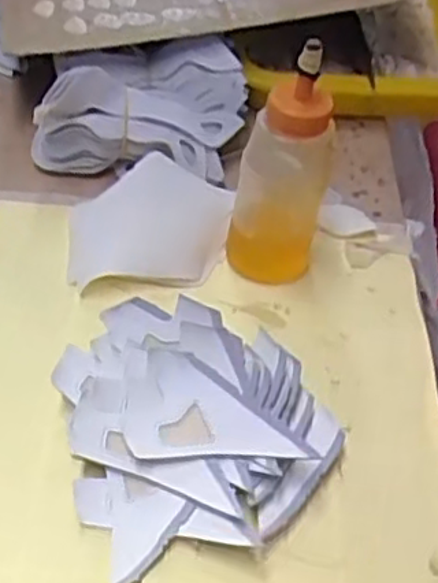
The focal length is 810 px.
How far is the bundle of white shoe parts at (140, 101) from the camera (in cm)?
57.2
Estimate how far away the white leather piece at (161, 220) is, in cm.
51.0
